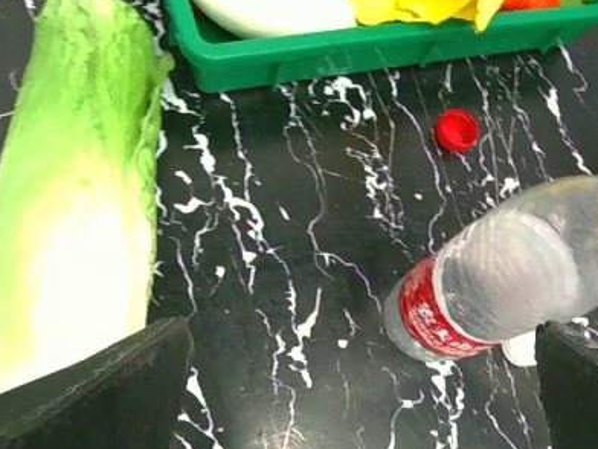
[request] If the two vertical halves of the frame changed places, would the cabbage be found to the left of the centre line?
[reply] no
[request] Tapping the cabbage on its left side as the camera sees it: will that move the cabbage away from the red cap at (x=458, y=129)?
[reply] no
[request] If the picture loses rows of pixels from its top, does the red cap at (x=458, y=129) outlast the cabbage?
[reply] no
